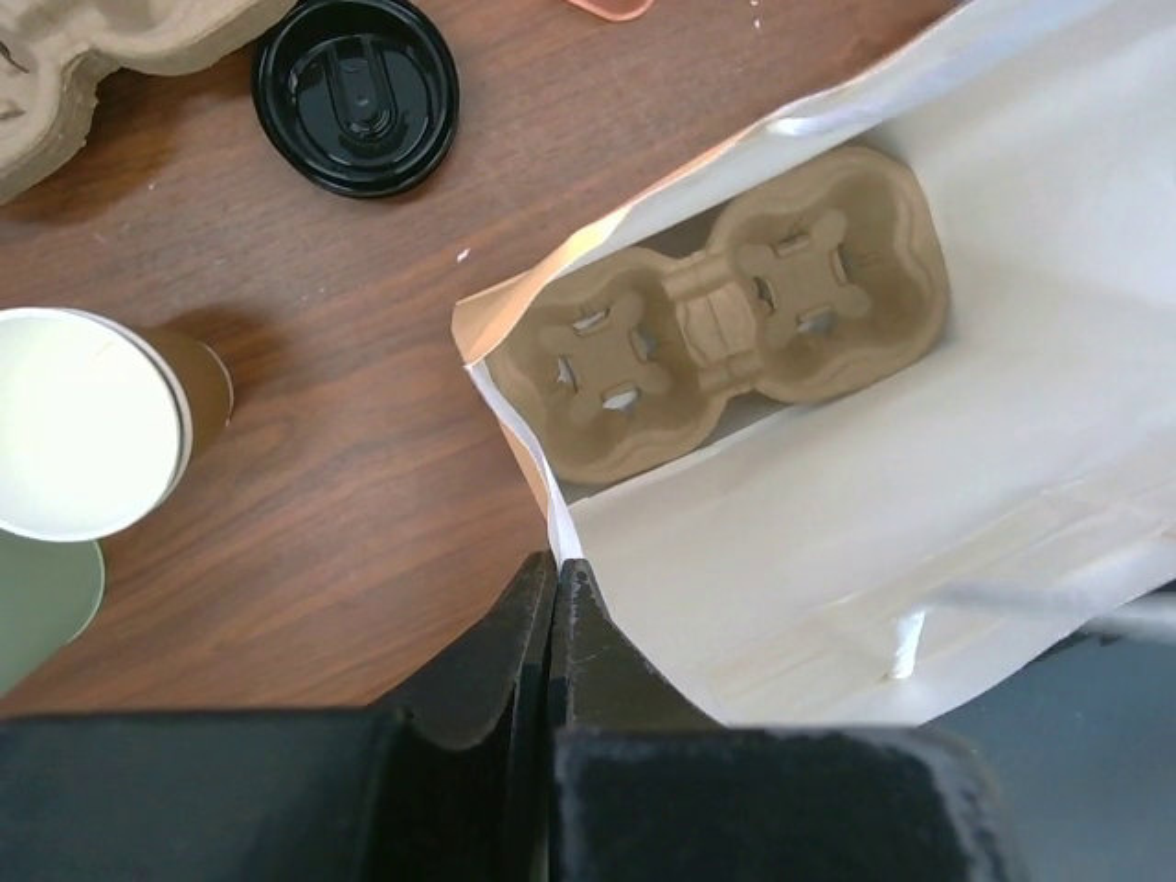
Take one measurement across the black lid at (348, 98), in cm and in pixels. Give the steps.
True size ≈ 8.8 cm
Edge pixels: (254, 98), (458, 98)
Apparent size = 458 - 254 = 204 px
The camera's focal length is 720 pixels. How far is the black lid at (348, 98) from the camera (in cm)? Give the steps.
Distance from the camera = focal length · true size / apparent size = 720 · 8.8 / 204 = 31.1 cm
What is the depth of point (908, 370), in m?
0.364
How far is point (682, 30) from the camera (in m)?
0.364
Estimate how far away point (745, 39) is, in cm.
37.0
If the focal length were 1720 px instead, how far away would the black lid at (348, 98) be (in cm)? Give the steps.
Distance from the camera = focal length · true size / apparent size = 1720 · 8.8 / 204 = 74.2 cm
